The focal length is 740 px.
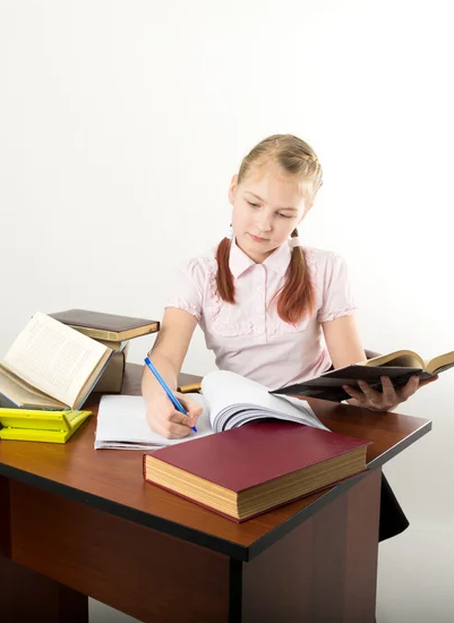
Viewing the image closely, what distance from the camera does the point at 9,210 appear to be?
3.70 meters

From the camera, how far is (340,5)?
10.3 ft

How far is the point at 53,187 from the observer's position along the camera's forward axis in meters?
3.62

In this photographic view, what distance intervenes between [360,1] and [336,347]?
189cm

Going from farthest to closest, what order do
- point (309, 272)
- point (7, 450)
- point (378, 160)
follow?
point (378, 160) > point (309, 272) > point (7, 450)

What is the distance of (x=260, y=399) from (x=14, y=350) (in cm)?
62

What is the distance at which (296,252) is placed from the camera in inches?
74.0

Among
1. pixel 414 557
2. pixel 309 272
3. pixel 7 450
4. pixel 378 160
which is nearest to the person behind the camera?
pixel 7 450

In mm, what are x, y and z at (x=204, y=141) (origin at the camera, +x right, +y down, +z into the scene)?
(-102, -770, 3363)

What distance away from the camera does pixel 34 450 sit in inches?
49.5

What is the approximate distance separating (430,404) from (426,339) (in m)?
0.28

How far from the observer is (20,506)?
59.6 inches

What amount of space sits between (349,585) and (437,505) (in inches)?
57.2

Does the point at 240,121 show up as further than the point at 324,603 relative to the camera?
Yes

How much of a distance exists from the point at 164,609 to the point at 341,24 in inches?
102

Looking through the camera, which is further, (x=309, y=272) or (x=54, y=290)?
(x=54, y=290)

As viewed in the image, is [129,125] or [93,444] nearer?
[93,444]

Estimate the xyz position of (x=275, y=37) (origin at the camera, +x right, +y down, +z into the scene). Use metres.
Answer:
(0.21, -1.20, 3.27)

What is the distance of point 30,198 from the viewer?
3.66m

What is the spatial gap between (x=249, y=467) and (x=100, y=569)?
53 cm

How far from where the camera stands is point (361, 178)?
3196 millimetres

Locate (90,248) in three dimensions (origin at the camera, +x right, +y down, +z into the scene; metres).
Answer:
(-0.66, -0.30, 3.57)

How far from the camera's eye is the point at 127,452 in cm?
124
